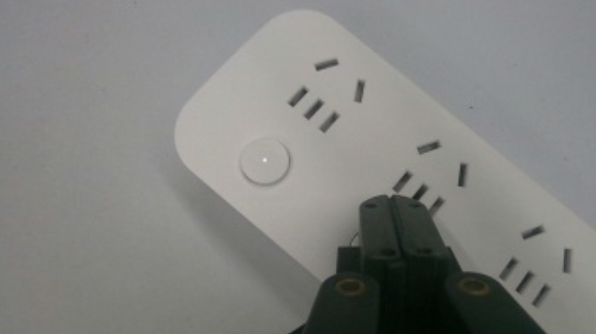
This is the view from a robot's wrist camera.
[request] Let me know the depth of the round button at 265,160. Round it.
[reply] Roughly 11 cm from the viewpoint.
